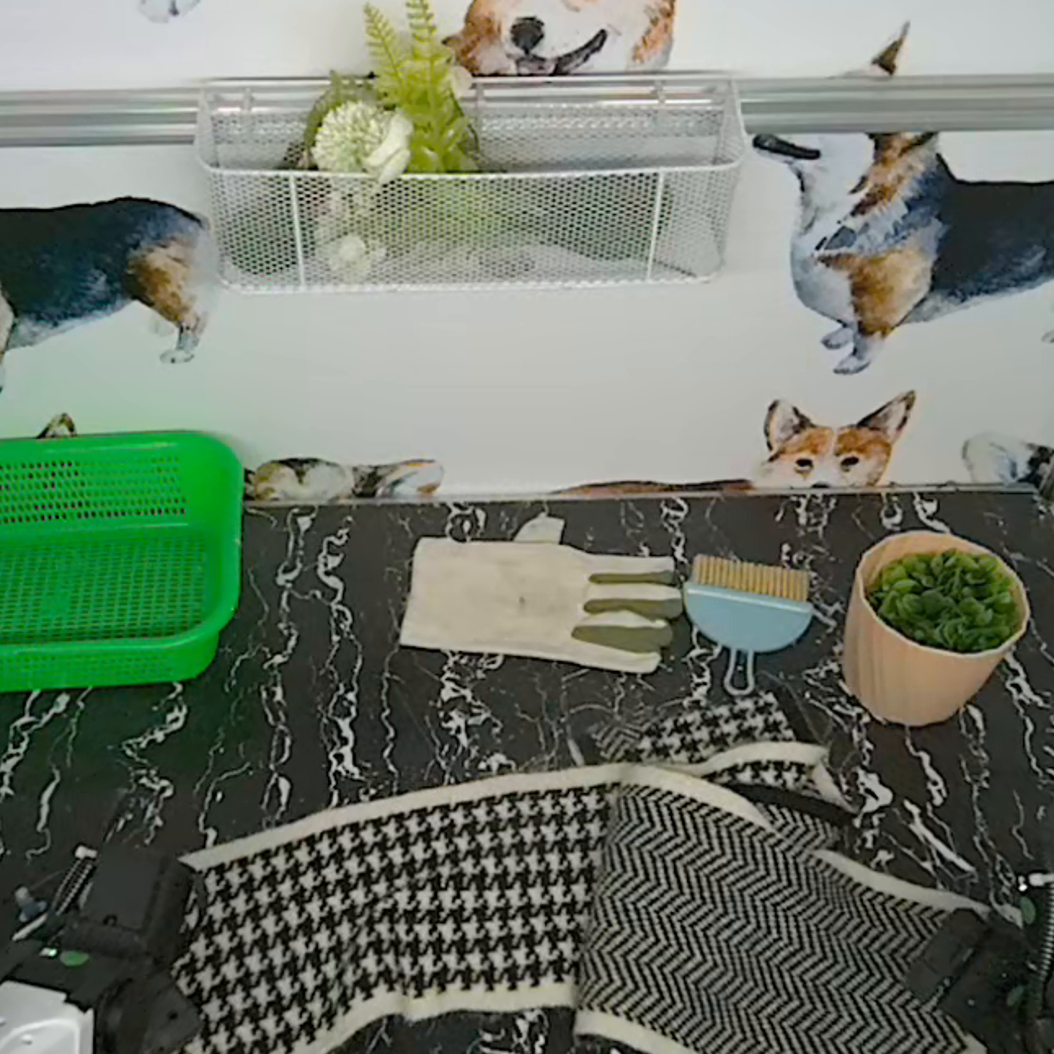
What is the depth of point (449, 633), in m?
1.135
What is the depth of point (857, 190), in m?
1.031
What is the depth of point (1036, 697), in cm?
108.8
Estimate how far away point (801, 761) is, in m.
0.998
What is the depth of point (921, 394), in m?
1.204
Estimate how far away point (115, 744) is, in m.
1.060
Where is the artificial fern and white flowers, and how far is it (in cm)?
(400, 124), 83.2 cm
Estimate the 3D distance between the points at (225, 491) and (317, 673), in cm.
19.3
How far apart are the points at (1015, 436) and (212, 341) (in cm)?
81.2
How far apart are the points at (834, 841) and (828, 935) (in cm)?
7.7
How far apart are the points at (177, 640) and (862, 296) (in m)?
0.689
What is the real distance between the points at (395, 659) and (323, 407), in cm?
27.5
